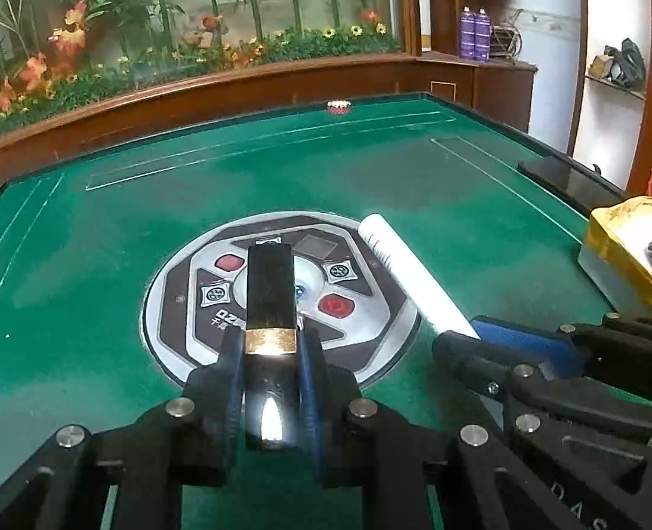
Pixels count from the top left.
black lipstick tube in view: Y
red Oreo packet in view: N
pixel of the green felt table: (48, 289)
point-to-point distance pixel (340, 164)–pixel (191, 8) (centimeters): 101
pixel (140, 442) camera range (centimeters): 6
